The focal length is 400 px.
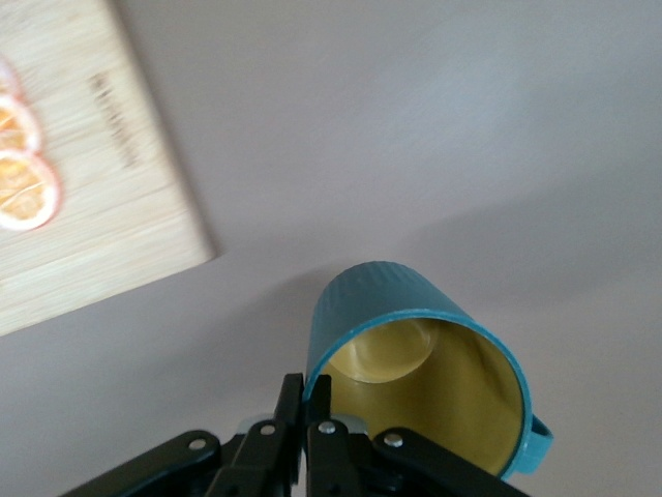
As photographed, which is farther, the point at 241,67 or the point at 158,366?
the point at 158,366

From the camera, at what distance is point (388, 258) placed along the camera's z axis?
1.049ft

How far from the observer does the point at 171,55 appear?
0.30 meters

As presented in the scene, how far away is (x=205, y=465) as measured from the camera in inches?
4.13

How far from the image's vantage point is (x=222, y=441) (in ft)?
1.13

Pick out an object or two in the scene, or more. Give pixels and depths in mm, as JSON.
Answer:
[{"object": "cup", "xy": [424, 362], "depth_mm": 228}]

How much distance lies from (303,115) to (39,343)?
28.6 cm

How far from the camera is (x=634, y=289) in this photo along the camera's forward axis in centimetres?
32.3

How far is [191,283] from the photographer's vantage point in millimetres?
322

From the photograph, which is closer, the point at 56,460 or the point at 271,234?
the point at 271,234

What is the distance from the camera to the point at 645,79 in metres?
0.30

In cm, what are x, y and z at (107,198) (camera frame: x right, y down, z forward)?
(-17.0, -3.9, 29.8)

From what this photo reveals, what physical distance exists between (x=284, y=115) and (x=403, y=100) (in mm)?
91

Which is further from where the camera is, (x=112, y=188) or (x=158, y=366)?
(x=158, y=366)

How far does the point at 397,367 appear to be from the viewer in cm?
23.1

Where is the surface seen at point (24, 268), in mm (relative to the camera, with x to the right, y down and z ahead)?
(-236, 14, 303)

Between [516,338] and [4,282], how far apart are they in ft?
1.34

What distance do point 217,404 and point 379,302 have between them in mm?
246
